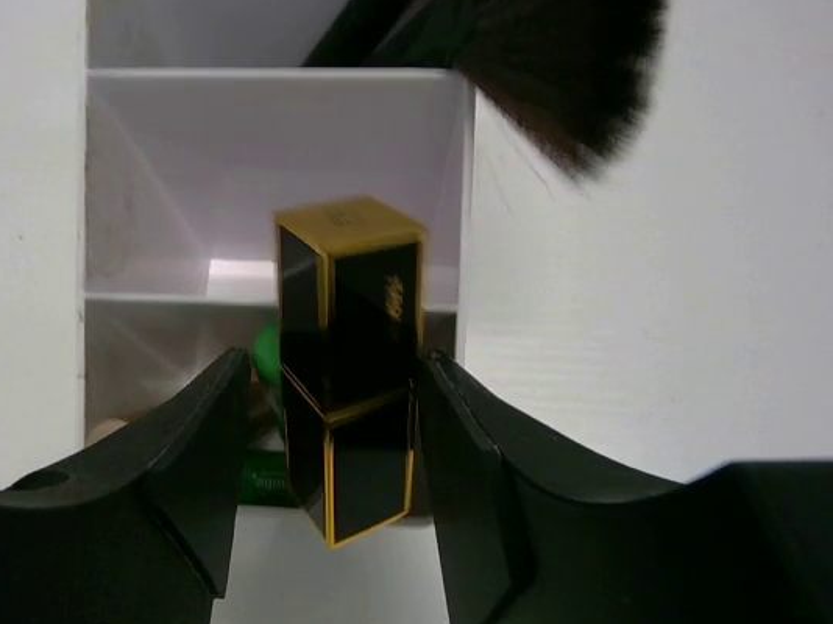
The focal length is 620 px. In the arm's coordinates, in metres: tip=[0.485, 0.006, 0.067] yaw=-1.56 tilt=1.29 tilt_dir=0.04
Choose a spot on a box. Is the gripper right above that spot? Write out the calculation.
Box: pixel (350, 253)
Spot straight below the gripper: (333, 364)
Gap right in the image ≈ 0.007 m
Gap up in the image ≈ 0.009 m
Image right, in the arm's axes = (cos(yaw), sin(yaw)) = (cos(-1.56), sin(-1.56)) = (0.011, -1.000)
Image up, in the arm's axes = (-sin(yaw), cos(yaw)) = (1.000, 0.011)
Move = gap right × image right + gap up × image up = 0.007 × (0.011, -1.000) + 0.009 × (1.000, 0.011) = (0.009, -0.007) m
Goal = tip + move = (0.485, 0.006) + (0.009, -0.007) = (0.494, -0.001) m
Distance to move = √(0.009² + (-0.007)²) = 0.011 m
Lined up (within 0.02 m)? 0.011 < 0.02, so yes
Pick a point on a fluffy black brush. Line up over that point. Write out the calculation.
Fluffy black brush: pixel (546, 7)
Spot straight below the gripper: (333, 364)
Gap right in the image ≈ 0.047 m
Gap up in the image ≈ 0.052 m
Image right, in the arm's axes = (cos(yaw), sin(yaw)) = (cos(-1.56), sin(-1.56)) = (0.011, -1.000)
Image up, in the arm's axes = (-sin(yaw), cos(yaw)) = (1.000, 0.011)
Move = gap right × image right + gap up × image up = 0.047 × (0.011, -1.000) + 0.052 × (1.000, 0.011) = (0.053, -0.046) m
Goal = tip + move = (0.485, 0.006) + (0.053, -0.046) = (0.538, -0.040) m
Distance to move = √(0.053² + (-0.046)²) = 0.070 m
Lined up already (within 0.02 m)? 0.070 ≥ 0.02, so no
